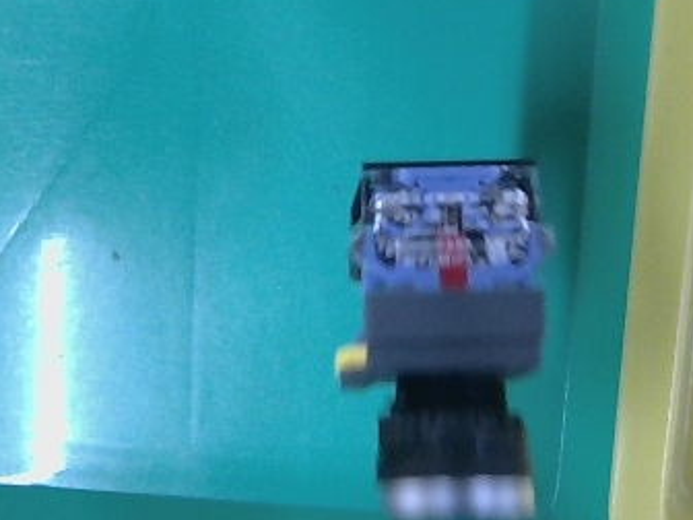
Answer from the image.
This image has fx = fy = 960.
<question>Tell me how far into the scene point x=95, y=67 sits, measured from the camera. Use millimeters.</question>
<answer>~266 millimetres</answer>
<question>Depth of point x=254, y=89 from the viewer? Use millimeters.</question>
<answer>~263 millimetres</answer>
<question>Is point x=386, y=17 further back in the scene than point x=409, y=368? (Y/N)</question>
<answer>Y</answer>
